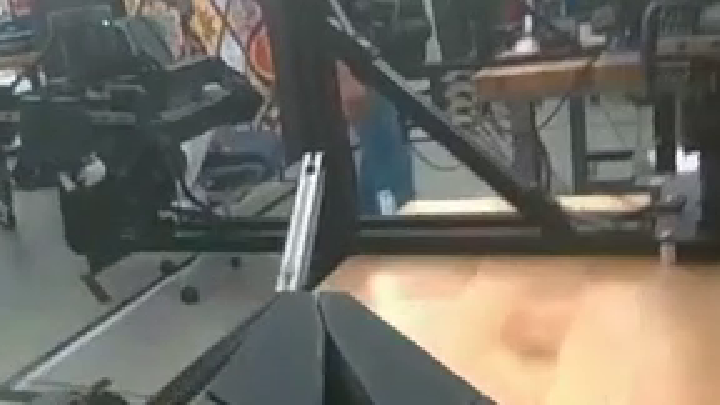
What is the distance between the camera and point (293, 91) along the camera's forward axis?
0.834 m

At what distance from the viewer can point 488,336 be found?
2.066 ft

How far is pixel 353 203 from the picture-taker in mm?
858

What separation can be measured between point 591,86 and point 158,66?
1.345 metres

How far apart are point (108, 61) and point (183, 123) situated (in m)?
0.141

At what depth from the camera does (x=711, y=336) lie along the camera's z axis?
591 millimetres

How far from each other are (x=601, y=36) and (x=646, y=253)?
5.463ft

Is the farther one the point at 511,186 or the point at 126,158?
the point at 126,158

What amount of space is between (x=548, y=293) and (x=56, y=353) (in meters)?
2.679

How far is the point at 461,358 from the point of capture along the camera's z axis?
1.977ft

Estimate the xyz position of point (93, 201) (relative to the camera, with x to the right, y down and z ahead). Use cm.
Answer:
(-33.2, -0.2, 97.6)

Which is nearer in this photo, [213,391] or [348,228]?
[213,391]

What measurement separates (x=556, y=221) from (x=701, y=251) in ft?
0.403

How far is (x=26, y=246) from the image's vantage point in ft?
14.813

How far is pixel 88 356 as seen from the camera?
2956mm

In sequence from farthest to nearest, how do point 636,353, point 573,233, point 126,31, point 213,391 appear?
1. point 126,31
2. point 573,233
3. point 636,353
4. point 213,391

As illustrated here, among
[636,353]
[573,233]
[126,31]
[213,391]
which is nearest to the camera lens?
[213,391]

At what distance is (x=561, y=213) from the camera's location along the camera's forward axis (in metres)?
0.783

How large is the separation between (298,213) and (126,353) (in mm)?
2330

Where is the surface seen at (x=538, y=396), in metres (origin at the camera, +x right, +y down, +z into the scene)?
(0.111, 0.123, 0.535)

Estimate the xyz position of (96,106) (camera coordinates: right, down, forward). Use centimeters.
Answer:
(-28.9, -10.6, 85.8)

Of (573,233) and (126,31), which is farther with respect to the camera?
(126,31)

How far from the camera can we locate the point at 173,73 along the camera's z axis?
1.021 metres
